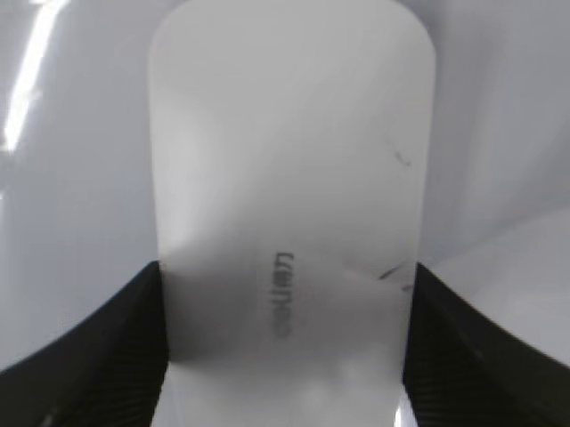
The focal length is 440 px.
Is point (436, 331) nearer the camera than point (370, 355), or is it the reverse?
(A) point (436, 331)
(B) point (370, 355)
(A) point (436, 331)
Point (370, 355) and the eraser at pixel (285, 178): distance? A rough figure will do.
2 in
I want to know how far the eraser at pixel (285, 178) is from the camera.
(A) 7 in
(B) 4 in
(B) 4 in
what is the distance from camera to point (108, 88) minus the distance to point (234, 269)
A rough figure will do.
1 in
